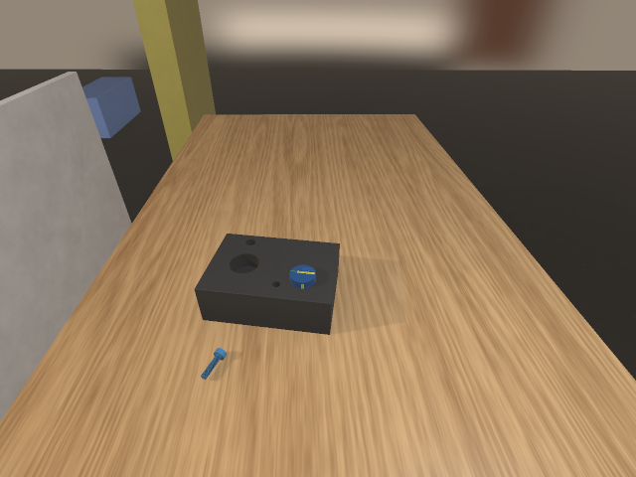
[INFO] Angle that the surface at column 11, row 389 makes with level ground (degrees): 90 deg
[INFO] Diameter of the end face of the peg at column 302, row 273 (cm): 3 centimeters
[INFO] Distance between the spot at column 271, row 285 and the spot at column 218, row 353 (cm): 8 centimeters
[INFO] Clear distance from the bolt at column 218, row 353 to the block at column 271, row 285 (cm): 4 centimeters
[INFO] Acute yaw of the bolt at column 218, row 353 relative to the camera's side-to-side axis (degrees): 68 deg
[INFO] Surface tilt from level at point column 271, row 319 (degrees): 90 deg
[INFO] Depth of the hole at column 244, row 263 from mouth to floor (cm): 2 centimeters
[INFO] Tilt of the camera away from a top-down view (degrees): 53 deg
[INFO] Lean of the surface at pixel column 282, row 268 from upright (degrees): 90 deg
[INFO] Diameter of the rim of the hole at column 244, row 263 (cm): 3 centimeters
